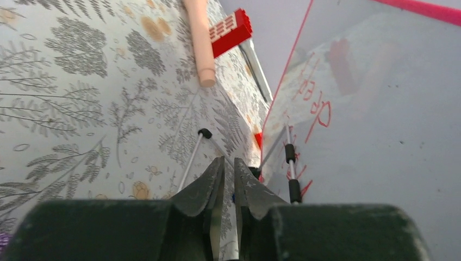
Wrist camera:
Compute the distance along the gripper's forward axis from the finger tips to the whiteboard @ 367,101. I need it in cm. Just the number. 4.2
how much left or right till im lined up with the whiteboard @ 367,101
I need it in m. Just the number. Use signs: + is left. -0.099
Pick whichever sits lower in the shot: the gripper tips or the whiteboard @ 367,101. the gripper tips
